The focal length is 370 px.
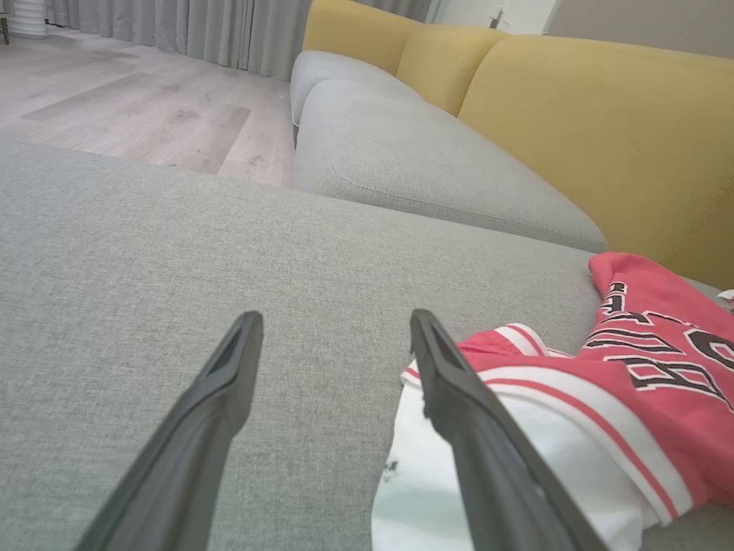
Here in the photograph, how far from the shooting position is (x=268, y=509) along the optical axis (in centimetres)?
12.7

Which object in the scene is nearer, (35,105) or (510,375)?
(510,375)

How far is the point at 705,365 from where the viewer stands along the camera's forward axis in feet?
0.72

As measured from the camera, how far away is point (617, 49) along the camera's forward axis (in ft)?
3.02

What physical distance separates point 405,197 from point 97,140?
1.24 meters

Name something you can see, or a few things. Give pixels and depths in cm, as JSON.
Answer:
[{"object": "garment", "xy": [686, 398], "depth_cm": 19.0}, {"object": "yellow backrest", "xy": [647, 138], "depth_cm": 76.0}]

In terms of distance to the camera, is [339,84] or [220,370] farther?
[339,84]

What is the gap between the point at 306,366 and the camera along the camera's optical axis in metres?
0.18

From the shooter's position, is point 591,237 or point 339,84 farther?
point 339,84

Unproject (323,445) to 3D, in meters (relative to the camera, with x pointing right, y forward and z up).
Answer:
(-0.018, 0.152, -0.071)

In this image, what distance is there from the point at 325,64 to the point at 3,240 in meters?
1.86

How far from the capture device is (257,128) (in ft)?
6.00

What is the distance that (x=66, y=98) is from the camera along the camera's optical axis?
147.8cm

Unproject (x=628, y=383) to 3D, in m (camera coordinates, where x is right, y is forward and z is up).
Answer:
(0.106, 0.156, -0.044)

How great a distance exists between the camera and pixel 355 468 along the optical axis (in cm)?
14.8

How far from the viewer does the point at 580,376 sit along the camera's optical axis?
157mm

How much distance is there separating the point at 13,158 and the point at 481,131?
1.36m

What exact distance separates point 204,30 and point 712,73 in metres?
3.45
